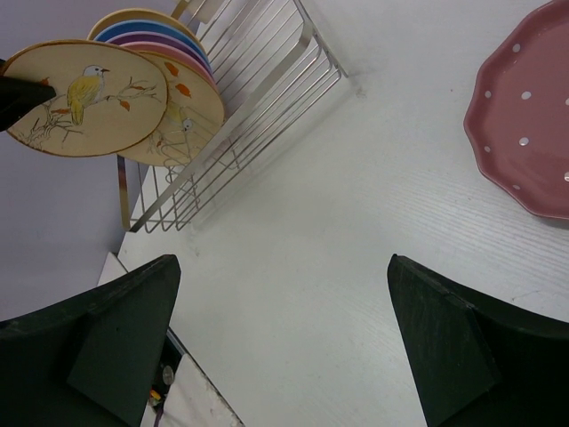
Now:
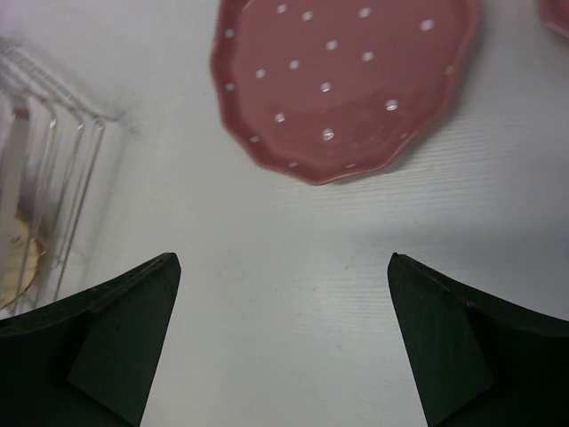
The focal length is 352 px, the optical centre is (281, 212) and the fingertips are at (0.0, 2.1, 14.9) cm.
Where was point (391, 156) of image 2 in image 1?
out of view
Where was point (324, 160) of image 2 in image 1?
[553, 196]
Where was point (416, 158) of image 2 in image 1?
out of view
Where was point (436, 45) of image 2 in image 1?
out of view
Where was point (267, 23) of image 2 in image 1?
[557, 56]
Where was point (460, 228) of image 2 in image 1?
out of view
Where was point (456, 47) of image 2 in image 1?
out of view
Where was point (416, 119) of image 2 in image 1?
out of view
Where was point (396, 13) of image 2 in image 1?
out of view
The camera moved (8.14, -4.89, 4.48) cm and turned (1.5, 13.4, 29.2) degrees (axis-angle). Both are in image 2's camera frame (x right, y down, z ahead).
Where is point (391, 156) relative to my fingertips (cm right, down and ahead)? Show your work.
In image 1: out of view, so can't triangulate
Estimated depth ≈ 23.4 cm
Right of the camera = (x - centre x) · depth / focal length = (391 - 281) · 23.4 / 352 = 7.3 cm
Down from the camera = (y - centre y) · depth / focal length = (156 - 212) · 23.4 / 352 = -3.7 cm
Offset = (right, down, depth) - fingertips = (7.3, -3.7, 23.4) - (0.0, 2.1, 14.9) = (7.3, -5.8, 8.5) cm
Between the fingers? no
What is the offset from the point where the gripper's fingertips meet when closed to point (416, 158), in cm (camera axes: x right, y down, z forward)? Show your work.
In image 1: out of view, so can't triangulate
Estimated depth ≈ 23.7 cm
Right of the camera = (x - centre x) · depth / focal length = (416 - 281) · 23.7 / 352 = 9.1 cm
Down from the camera = (y - centre y) · depth / focal length = (158 - 212) · 23.7 / 352 = -3.6 cm
Offset = (right, down, depth) - fingertips = (9.1, -3.6, 23.7) - (0.0, 2.1, 14.9) = (9.1, -5.7, 8.8) cm
Between the fingers? no
